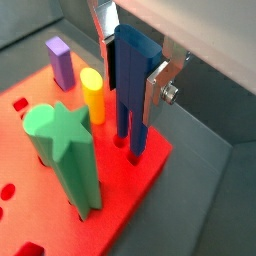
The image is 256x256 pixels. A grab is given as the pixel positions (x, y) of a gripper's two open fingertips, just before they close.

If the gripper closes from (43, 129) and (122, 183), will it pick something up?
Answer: Yes

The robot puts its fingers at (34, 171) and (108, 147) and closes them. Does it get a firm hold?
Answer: Yes

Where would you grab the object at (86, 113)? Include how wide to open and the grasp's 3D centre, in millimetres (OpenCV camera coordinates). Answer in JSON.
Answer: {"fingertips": [[35, 180], [108, 139]], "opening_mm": 57, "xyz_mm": [-39, 17, 119]}

